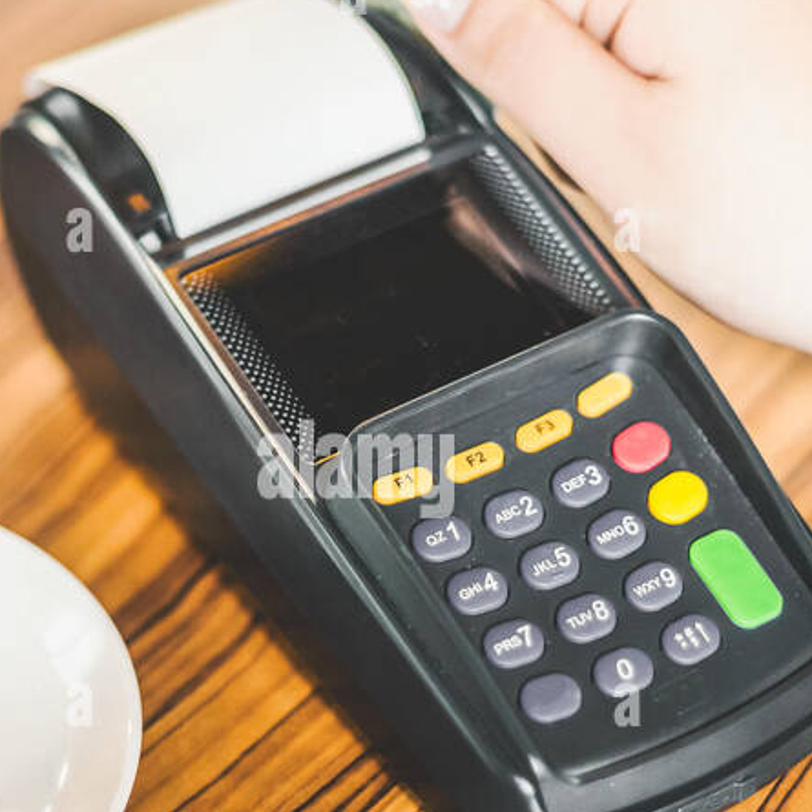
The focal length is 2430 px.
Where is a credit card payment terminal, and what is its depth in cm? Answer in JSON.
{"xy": [435, 391], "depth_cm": 45.8}
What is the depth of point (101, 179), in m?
0.472
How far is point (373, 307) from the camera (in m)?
0.472
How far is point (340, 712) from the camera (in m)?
0.461
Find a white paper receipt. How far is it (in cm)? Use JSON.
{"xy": [245, 101], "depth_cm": 47.8}
